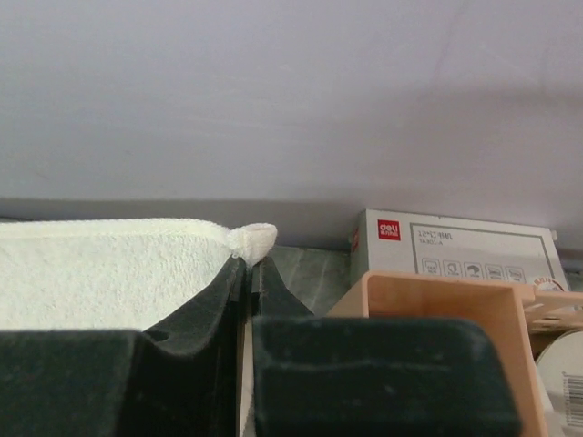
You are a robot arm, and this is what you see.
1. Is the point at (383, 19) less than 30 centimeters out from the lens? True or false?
True.
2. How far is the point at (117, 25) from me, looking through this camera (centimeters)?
About 12.5 centimeters.
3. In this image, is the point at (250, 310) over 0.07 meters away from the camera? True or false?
True.
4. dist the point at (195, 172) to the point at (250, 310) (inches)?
About 4.9 inches.
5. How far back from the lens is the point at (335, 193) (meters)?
About 0.217 meters.
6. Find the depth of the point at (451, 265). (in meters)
About 0.220 meters.
